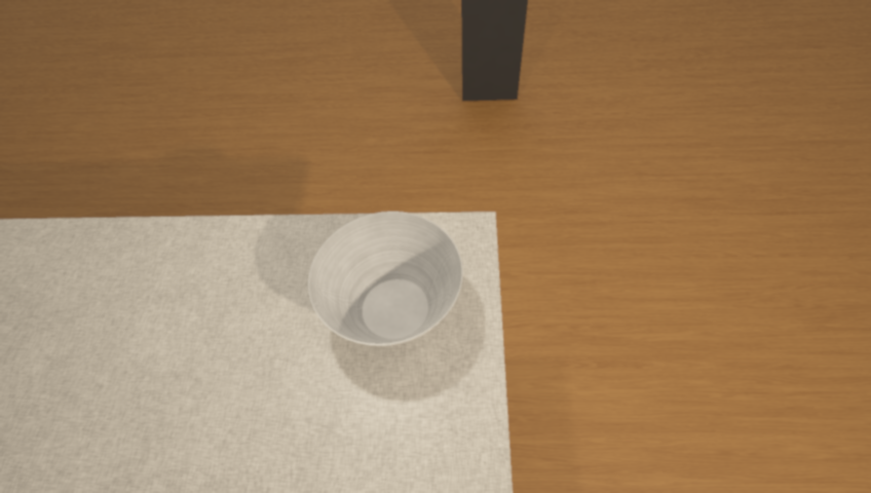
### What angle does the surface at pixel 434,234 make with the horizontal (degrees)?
68

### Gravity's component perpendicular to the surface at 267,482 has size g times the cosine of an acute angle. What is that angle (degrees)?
0

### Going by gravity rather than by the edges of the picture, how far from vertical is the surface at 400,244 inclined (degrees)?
27

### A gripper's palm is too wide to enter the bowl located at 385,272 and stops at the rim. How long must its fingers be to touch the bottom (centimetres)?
11.5

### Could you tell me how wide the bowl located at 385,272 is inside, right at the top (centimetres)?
22.5

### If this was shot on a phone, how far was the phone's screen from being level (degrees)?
35

